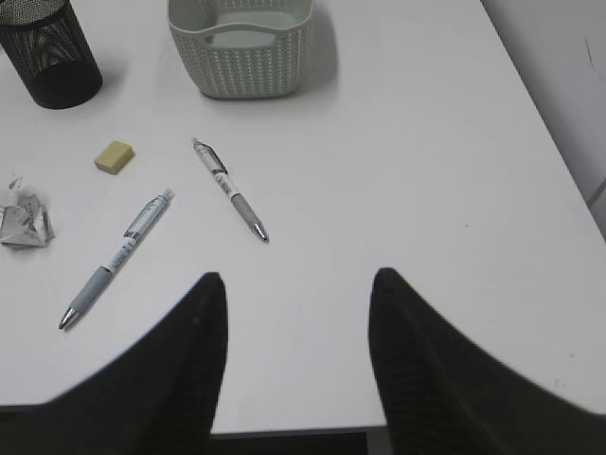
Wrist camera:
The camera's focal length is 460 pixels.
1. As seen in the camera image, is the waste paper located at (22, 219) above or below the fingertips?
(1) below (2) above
(2) above
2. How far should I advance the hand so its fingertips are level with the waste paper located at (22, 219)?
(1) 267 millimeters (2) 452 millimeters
(1) 267 millimeters
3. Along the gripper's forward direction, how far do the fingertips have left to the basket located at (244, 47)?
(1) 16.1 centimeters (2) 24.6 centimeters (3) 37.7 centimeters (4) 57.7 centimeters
(3) 37.7 centimeters
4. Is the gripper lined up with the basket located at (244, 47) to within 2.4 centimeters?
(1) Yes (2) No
(2) No
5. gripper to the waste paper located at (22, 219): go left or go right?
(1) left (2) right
(1) left
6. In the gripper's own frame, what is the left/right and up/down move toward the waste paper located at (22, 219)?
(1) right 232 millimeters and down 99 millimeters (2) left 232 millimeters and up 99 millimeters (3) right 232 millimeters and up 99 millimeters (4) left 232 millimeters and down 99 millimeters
(4) left 232 millimeters and down 99 millimeters
